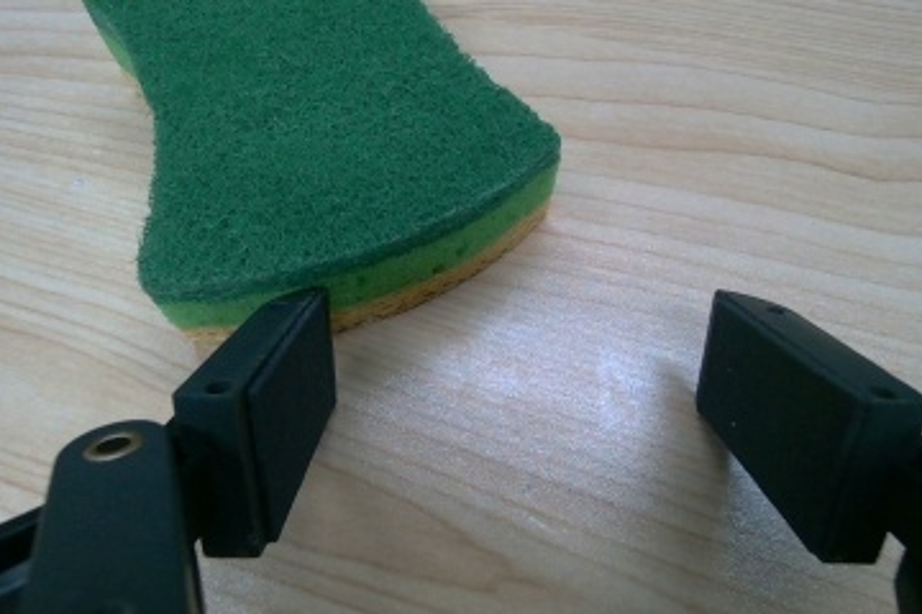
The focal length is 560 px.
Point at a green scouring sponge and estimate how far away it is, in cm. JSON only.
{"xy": [357, 165], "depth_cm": 10.0}
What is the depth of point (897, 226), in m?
0.127
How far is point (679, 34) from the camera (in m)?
0.158
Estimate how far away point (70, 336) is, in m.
0.112
